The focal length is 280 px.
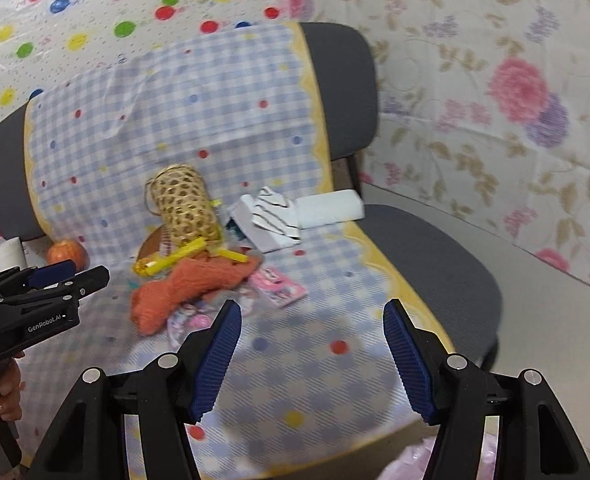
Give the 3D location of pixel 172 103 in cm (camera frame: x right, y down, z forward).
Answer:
(-20.5, -22.3, 39.1)

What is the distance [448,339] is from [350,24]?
26.02 inches

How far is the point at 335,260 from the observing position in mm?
351

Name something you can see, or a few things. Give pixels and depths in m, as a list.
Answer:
- crumpled orange knitted rag (185, 288): 0.261 m
- blue-and-white checked cloth (262, 361): 0.230 m
- pink printed wrapper (278, 286): 0.303 m

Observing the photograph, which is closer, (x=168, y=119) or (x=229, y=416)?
(x=229, y=416)

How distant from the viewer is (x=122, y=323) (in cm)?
27.4

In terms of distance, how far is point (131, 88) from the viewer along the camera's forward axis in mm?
363

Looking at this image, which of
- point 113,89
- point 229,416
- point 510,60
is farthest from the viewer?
point 113,89

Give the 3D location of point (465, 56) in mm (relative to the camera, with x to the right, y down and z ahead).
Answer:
(290, -318, 341)

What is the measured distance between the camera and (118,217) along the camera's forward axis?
0.419 meters

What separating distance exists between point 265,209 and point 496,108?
424 millimetres

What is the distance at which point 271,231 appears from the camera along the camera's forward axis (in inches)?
15.38

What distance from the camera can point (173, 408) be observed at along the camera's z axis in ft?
0.186

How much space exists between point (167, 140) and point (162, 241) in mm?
166

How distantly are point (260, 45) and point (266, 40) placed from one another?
0.048ft

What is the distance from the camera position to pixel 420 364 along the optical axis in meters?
0.072

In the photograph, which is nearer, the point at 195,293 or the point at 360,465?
the point at 360,465

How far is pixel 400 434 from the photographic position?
0.633 feet
